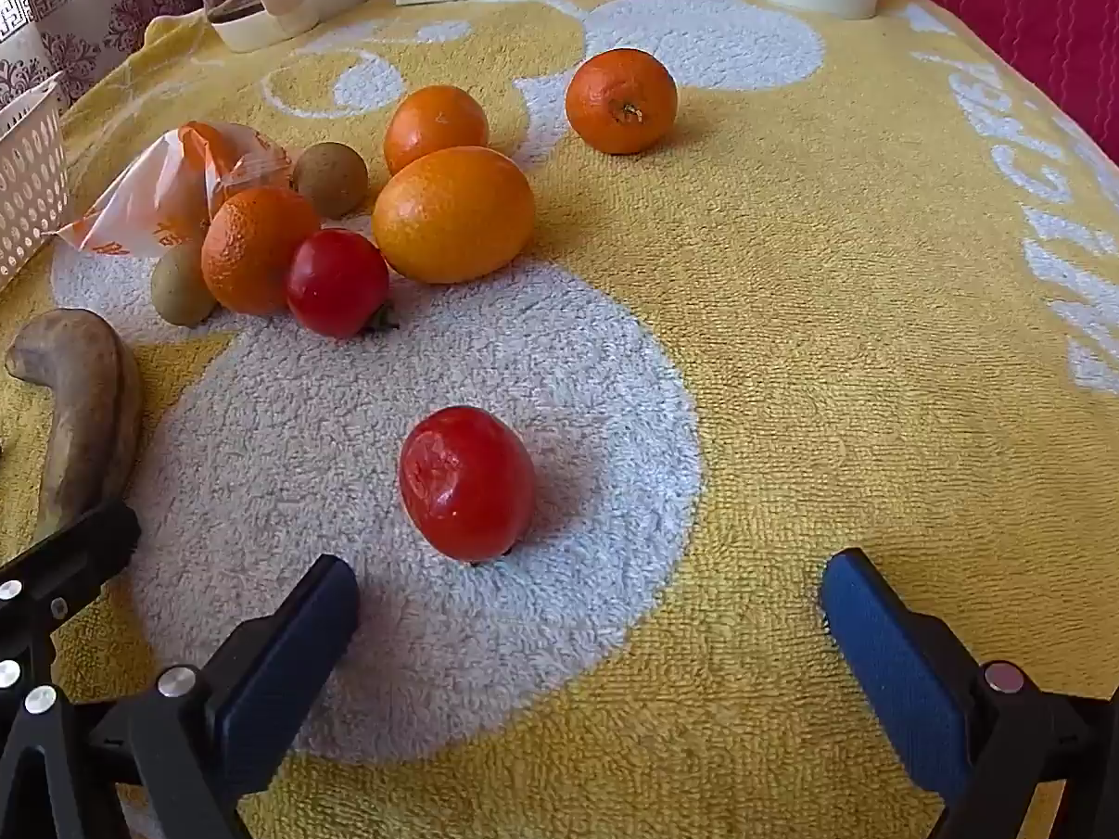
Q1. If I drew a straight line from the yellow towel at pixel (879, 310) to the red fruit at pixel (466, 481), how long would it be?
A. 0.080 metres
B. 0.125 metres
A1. B

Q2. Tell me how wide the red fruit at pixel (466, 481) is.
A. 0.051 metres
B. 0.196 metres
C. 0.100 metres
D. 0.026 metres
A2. D

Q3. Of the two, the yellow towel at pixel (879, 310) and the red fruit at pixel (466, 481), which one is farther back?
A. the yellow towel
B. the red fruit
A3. A

